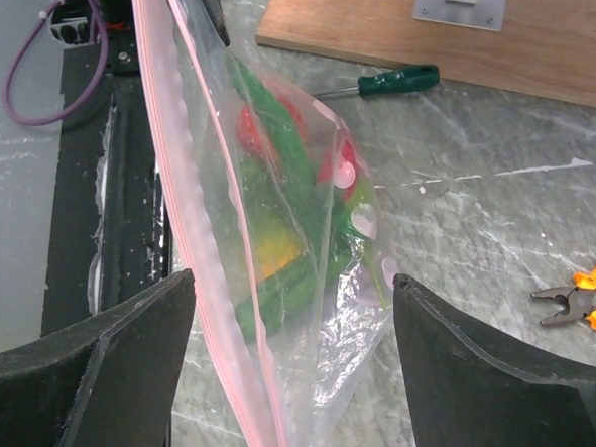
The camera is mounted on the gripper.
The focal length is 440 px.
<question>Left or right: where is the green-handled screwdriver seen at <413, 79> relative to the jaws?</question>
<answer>Easy: right.</answer>
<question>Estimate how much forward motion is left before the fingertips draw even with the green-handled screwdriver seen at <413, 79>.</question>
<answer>0.338 m or so.</answer>
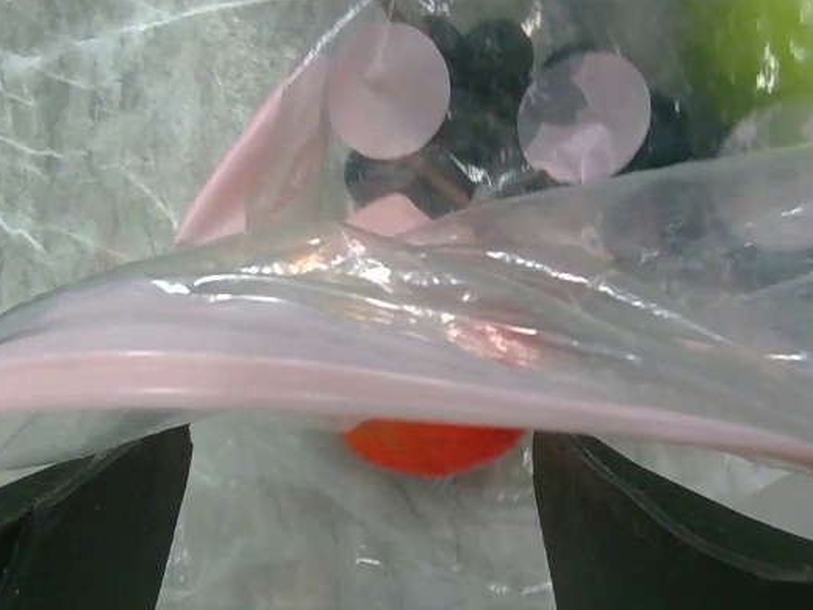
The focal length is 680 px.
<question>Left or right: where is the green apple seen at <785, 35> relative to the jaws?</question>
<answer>Easy: right.</answer>
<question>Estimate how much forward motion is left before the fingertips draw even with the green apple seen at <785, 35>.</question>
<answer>0.088 m or so.</answer>
